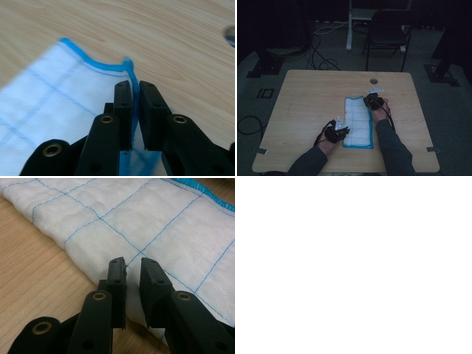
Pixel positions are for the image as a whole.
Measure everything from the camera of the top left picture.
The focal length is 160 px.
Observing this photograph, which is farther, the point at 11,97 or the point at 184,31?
the point at 184,31

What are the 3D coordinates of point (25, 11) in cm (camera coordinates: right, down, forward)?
(-12.2, -10.2, 21.2)

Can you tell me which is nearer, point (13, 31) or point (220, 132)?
point (220, 132)

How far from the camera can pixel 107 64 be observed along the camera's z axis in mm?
172

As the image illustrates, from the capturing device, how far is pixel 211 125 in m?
0.141

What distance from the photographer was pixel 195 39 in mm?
195

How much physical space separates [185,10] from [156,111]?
0.206 metres

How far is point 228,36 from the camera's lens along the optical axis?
212mm

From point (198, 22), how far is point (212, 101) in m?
0.118

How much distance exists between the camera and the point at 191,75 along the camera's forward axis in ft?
0.550

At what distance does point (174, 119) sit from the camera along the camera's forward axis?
0.073 m

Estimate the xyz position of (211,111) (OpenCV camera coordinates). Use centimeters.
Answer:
(8.8, 2.2, 14.8)

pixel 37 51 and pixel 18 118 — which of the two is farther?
pixel 37 51

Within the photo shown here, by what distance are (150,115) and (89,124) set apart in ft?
0.211

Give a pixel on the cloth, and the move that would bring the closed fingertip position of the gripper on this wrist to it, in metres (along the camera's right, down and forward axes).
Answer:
[35, 102], offset (-0.085, 0.007, 0.035)

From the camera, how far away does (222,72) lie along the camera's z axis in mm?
171

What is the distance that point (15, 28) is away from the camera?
19.6 cm

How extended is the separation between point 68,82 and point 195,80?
0.130m
